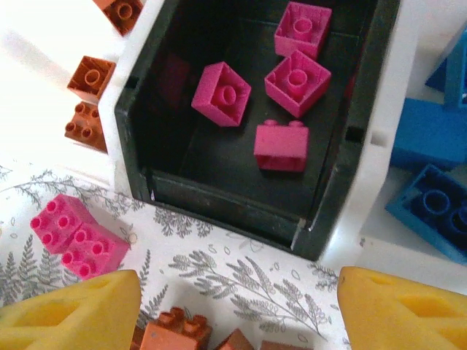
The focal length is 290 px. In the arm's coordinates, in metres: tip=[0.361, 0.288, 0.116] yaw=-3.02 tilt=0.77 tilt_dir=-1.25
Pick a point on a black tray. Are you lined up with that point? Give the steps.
Black tray: pixel (193, 167)
Spot straight below the gripper: (267, 274)
Gap right in the picture ≈ -0.049 m
Gap up in the picture ≈ 0.076 m
Picture right, in the arm's axes = (cos(yaw), sin(yaw)) = (cos(-3.02), sin(-3.02)) = (-0.993, -0.121)
Picture up, in the arm's axes = (-sin(yaw), cos(yaw)) = (0.121, -0.993)
Move = gap right × picture right + gap up × picture up = -0.049 × (-0.993, -0.121) + 0.076 × (0.121, -0.993) = (0.058, -0.070) m
Goal = tip + move = (0.361, 0.288) + (0.058, -0.070) = (0.419, 0.218) m
Length of the move = √(0.058² + (-0.070)²) = 0.091 m
Lined up (within 0.02 m)? 0.091 ≥ 0.02, so no
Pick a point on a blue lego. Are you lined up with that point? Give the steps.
Blue lego: pixel (432, 134)
Spot straight below the gripper: (267, 274)
Gap right in the picture ≈ 0.099 m
Gap up in the picture ≈ 0.073 m
Picture right, in the arm's axes = (cos(yaw), sin(yaw)) = (cos(-3.02), sin(-3.02)) = (-0.993, -0.121)
Picture up, in the arm's axes = (-sin(yaw), cos(yaw)) = (0.121, -0.993)
Move = gap right × picture right + gap up × picture up = 0.099 × (-0.993, -0.121) + 0.073 × (0.121, -0.993) = (-0.089, -0.084) m
Goal = tip + move = (0.361, 0.288) + (-0.089, -0.084) = (0.272, 0.204) m
Length of the move = √((-0.089)² + (-0.084)²) = 0.122 m
Lined up (within 0.02 m)? 0.122 ≥ 0.02, so no
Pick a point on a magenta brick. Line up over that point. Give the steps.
Magenta brick: pixel (222, 92)
Spot straight below the gripper: (267, 274)
Gap right in the picture ≈ -0.020 m
Gap up in the picture ≈ 0.116 m
Picture right, in the arm's axes = (cos(yaw), sin(yaw)) = (cos(-3.02), sin(-3.02)) = (-0.993, -0.121)
Picture up, in the arm's axes = (-sin(yaw), cos(yaw)) = (0.121, -0.993)
Move = gap right × picture right + gap up × picture up = -0.020 × (-0.993, -0.121) + 0.116 × (0.121, -0.993) = (0.034, -0.113) m
Goal = tip + move = (0.361, 0.288) + (0.034, -0.113) = (0.395, 0.175) m
Length of the move = √(0.034² + (-0.113)²) = 0.118 m
Already lined up (within 0.02 m)? 0.118 ≥ 0.02, so no
